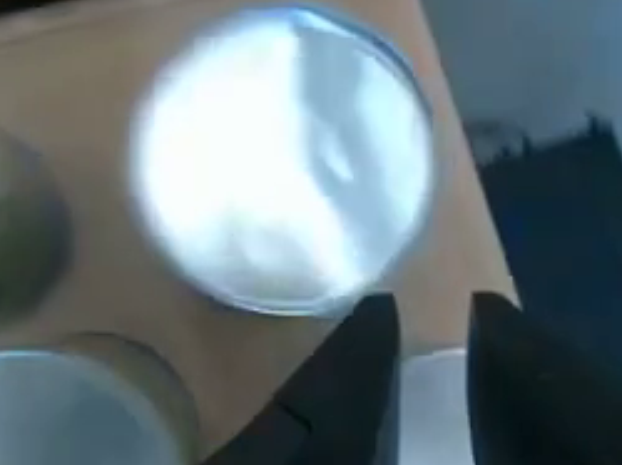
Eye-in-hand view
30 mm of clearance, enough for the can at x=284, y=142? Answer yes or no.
no
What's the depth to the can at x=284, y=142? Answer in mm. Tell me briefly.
180 mm from the camera.
